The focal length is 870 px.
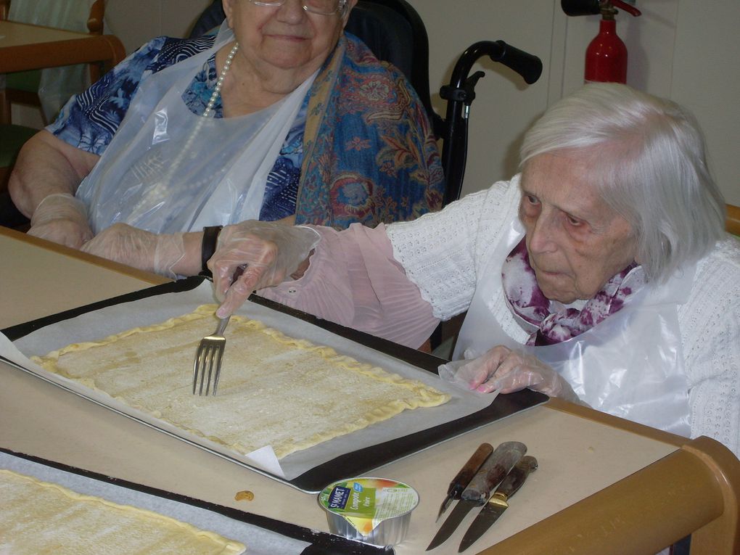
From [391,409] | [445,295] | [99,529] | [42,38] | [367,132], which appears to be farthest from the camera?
[42,38]

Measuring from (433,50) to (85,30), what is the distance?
1559 millimetres

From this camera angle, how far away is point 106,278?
136 centimetres

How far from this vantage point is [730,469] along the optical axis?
0.86 meters

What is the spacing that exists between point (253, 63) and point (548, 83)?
1396mm

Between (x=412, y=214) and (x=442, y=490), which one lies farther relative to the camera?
(x=412, y=214)

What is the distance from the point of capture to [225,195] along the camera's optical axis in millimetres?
1918

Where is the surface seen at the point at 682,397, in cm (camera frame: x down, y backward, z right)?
(16, -120, 43)

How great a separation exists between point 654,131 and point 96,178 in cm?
136

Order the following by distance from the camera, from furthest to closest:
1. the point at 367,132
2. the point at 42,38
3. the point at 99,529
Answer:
1. the point at 42,38
2. the point at 367,132
3. the point at 99,529

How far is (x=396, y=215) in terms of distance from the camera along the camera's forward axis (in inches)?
76.2

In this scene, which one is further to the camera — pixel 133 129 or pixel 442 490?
pixel 133 129

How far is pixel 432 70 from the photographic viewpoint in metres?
3.45

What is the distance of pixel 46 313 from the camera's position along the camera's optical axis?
1223 mm

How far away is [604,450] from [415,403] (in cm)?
22

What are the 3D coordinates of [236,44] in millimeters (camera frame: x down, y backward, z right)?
(-557, -2080, -320)

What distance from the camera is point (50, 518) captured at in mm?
742

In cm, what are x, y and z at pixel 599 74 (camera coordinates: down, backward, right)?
(-65, -277, 73)

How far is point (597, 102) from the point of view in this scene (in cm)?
119

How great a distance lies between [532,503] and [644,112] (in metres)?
0.61

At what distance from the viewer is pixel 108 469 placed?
84cm

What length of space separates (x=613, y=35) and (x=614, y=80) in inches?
5.4

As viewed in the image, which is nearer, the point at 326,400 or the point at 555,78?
the point at 326,400
